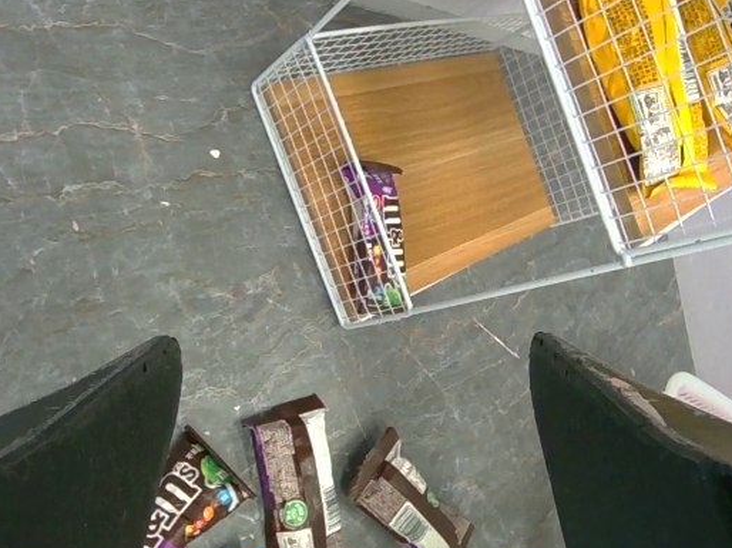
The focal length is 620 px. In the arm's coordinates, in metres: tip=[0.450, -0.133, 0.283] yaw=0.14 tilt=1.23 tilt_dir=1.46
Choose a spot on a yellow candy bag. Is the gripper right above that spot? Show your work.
Yellow candy bag: pixel (628, 17)
Going straight down, the gripper lands at: (93, 402)
Offset right in the picture ≈ 0.151 m
Offset up in the picture ≈ 0.160 m
Picture right, in the arm's axes = (cos(yaw), sin(yaw)) = (cos(0.14), sin(0.14)) = (0.990, 0.140)
Picture up, in the arm's axes = (-sin(yaw), cos(yaw)) = (-0.140, 0.990)
Move = offset right × picture right + offset up × picture up = 0.151 × (0.990, 0.140) + 0.160 × (-0.140, 0.990) = (0.127, 0.180) m
Target = tip + move = (0.450, -0.133) + (0.127, 0.180) = (0.577, 0.047) m
Length of the move = √(0.127² + 0.180²) = 0.220 m
Lined up (within 0.02 m)? 0.220 ≥ 0.02, so no
